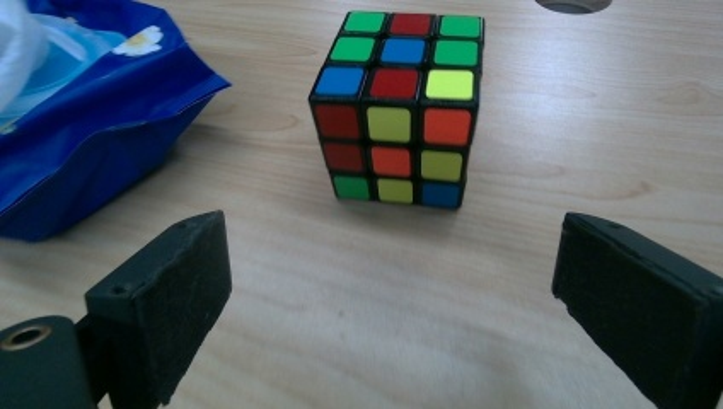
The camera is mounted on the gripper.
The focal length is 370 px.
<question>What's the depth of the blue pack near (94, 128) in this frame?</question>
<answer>~15.9 centimeters</answer>
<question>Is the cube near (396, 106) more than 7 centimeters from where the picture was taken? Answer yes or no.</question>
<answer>yes</answer>
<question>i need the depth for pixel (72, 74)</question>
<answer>~17.8 centimeters</answer>
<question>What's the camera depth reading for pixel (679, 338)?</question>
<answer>~6.1 centimeters</answer>
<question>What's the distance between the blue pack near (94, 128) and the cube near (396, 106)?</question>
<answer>~13.2 centimeters</answer>
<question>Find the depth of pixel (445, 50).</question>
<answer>~13.3 centimeters</answer>
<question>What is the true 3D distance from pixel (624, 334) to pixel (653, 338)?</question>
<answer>~0.7 centimeters</answer>
